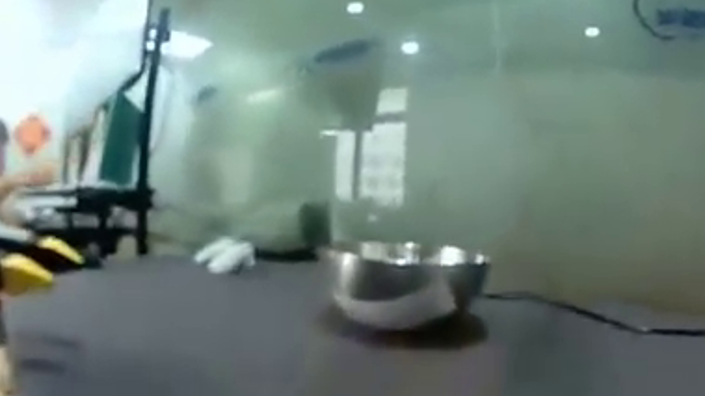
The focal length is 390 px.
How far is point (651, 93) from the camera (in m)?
0.477
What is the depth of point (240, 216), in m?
1.237
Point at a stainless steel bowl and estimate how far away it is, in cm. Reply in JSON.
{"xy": [387, 285], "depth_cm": 36.7}
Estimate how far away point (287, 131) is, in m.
1.069
